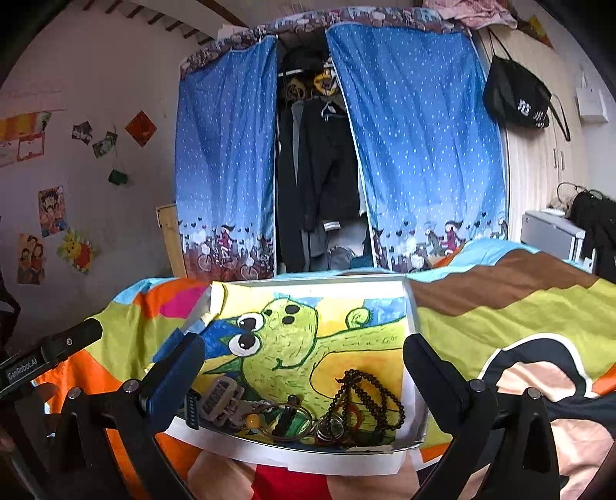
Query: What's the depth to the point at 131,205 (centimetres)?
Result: 176.9 centimetres
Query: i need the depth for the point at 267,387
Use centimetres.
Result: 27.3 centimetres
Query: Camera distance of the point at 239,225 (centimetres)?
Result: 111.0 centimetres
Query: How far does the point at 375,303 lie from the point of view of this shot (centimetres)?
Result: 34.3 centimetres
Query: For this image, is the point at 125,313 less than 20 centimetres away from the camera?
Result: no
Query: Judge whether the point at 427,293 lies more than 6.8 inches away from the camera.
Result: yes
